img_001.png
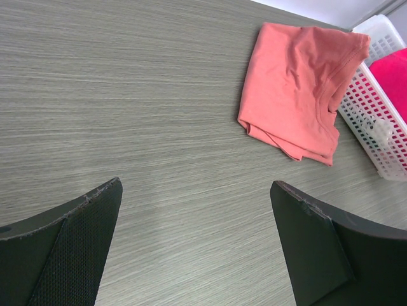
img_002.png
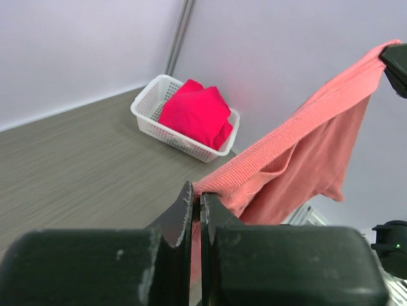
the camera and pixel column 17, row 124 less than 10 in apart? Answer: no
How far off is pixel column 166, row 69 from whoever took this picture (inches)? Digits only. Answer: 42.9
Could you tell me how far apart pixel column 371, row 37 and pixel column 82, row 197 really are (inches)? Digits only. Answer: 33.5
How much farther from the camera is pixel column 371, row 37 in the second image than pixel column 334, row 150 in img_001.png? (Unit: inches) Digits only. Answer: 5.8
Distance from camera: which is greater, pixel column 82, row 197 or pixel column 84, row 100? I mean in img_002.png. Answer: pixel column 84, row 100
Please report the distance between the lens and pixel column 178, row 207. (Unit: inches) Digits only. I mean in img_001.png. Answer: 11.9
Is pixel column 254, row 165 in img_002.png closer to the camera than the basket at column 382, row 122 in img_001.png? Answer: yes
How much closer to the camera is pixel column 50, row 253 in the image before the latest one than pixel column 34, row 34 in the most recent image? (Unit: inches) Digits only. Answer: 20.6
